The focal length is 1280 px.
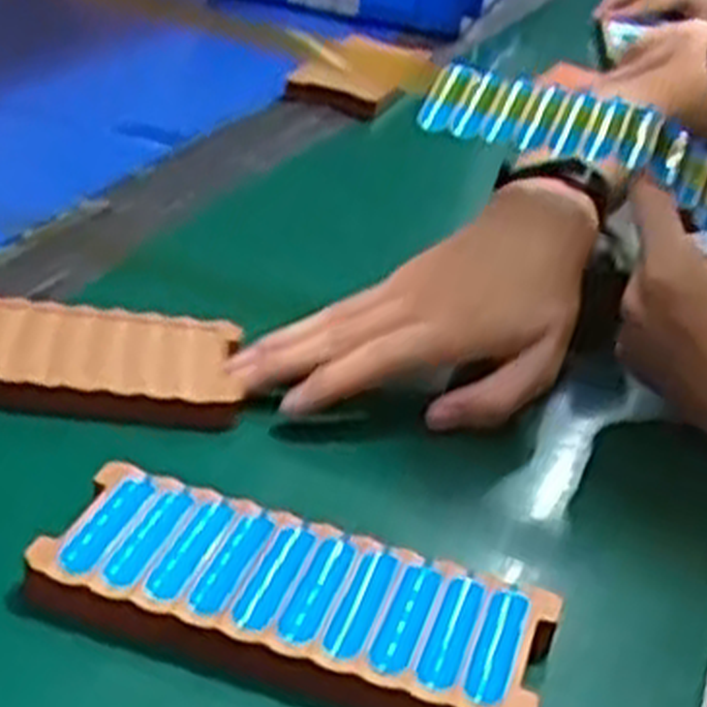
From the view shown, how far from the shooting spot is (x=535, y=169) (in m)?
0.637

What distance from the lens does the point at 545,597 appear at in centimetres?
44.4

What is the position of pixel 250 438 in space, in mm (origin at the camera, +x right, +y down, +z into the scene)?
(-45, 37, 559)

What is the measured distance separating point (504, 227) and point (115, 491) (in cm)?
22.9

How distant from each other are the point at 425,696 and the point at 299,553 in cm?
8.3

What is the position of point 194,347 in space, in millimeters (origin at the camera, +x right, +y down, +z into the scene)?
(-72, -3, 578)

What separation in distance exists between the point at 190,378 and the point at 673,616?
0.224m

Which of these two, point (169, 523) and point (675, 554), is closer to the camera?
point (169, 523)

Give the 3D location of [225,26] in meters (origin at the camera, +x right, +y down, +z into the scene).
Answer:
(-0.125, -0.318, 1.266)

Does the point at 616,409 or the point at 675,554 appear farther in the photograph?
the point at 616,409

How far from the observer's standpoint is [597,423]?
0.649 m

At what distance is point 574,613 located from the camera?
483 millimetres

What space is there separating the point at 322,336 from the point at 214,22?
2.485 ft

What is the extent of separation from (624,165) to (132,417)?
0.821 feet

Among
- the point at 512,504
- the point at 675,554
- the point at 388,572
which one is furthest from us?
the point at 512,504

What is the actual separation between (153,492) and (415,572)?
101 mm

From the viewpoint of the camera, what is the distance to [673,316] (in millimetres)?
564

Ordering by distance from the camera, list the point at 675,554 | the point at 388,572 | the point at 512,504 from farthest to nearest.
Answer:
1. the point at 512,504
2. the point at 675,554
3. the point at 388,572

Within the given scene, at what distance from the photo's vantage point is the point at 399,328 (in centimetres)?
55.4

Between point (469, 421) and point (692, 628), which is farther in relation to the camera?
point (469, 421)

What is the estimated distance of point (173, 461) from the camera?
0.548 m

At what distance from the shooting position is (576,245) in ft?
2.033

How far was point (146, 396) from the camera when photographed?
1.789 ft
